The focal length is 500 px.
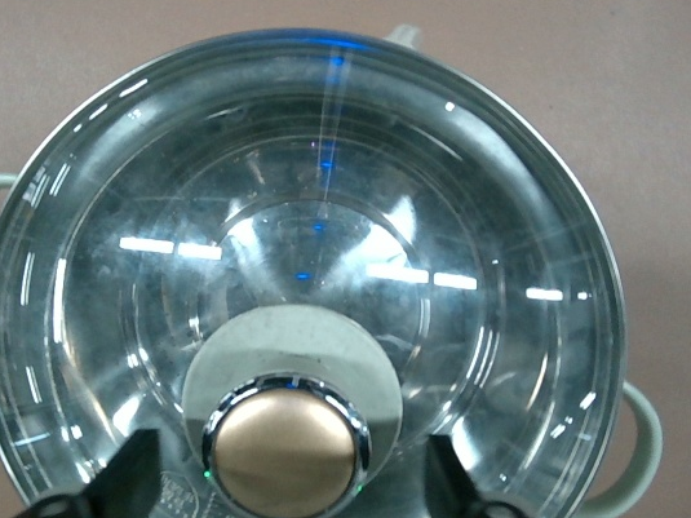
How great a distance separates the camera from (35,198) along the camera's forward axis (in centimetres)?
17.1

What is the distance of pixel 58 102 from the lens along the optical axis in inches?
11.72

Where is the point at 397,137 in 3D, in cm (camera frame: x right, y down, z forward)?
(1.9, -4.4, 18.6)

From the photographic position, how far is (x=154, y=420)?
20.4cm

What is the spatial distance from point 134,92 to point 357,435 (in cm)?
13.2

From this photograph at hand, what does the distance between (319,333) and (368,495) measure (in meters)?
0.085

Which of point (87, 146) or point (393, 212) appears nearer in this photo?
point (87, 146)

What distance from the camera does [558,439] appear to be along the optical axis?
187mm

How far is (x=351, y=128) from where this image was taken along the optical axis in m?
0.186

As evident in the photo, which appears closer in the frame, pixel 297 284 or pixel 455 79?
pixel 455 79

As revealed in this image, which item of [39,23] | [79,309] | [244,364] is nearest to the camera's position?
[244,364]

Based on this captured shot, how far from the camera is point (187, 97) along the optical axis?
17.2 cm

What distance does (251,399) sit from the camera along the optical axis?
121mm

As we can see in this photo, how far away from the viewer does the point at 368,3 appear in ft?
0.963

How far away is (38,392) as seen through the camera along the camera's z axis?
0.185 metres

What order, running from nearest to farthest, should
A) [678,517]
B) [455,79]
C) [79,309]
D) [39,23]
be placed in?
[455,79]
[79,309]
[39,23]
[678,517]

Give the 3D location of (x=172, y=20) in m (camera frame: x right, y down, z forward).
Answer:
(-0.102, -0.140, 0.293)

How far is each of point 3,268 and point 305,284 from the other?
4.33 inches

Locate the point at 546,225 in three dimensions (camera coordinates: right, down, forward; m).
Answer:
(0.072, -0.012, 0.182)

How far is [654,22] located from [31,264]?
0.346 meters

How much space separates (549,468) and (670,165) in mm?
218

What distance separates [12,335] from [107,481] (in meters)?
0.095

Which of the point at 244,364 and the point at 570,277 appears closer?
the point at 244,364
